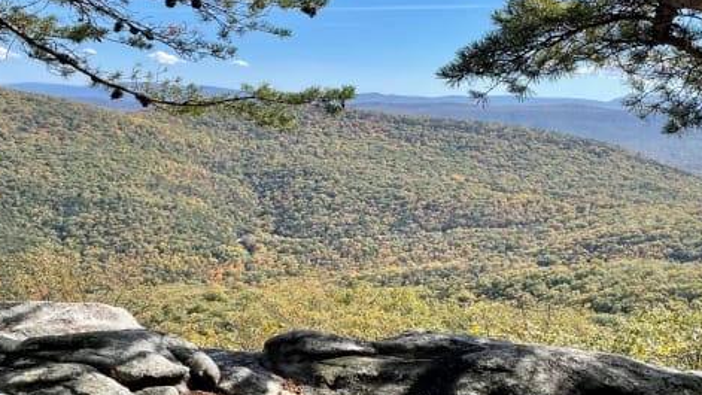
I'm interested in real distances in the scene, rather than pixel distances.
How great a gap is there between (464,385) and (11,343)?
3.09m

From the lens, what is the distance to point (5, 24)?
515 cm

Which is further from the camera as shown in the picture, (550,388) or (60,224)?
(60,224)

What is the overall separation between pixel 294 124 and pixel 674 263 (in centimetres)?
7034

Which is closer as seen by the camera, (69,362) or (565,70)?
(69,362)

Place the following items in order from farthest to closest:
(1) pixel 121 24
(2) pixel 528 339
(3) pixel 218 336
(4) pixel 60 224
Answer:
1. (4) pixel 60 224
2. (3) pixel 218 336
3. (2) pixel 528 339
4. (1) pixel 121 24

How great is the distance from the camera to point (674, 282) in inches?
2022

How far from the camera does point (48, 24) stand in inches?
211

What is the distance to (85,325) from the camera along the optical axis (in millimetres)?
5733

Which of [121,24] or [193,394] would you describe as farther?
[121,24]

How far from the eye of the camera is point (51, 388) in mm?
3762

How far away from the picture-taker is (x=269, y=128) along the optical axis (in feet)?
19.7

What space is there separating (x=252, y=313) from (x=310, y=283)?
27.8m

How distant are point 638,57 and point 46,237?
3072 inches

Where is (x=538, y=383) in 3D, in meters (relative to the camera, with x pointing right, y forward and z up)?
(1.25, 4.27, -1.24)

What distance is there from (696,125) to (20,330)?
6536 millimetres

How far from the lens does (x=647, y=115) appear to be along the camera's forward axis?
6.59 metres

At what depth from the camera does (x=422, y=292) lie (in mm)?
59968

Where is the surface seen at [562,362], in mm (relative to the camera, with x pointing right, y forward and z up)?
(1477, 4492, -1159)

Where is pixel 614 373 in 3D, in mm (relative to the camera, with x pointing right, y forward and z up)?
(1792, 4378, -1198)

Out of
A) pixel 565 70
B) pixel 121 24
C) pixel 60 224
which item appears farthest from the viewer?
pixel 60 224

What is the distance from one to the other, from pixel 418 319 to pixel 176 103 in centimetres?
3171

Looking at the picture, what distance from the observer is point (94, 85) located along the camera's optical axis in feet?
18.2
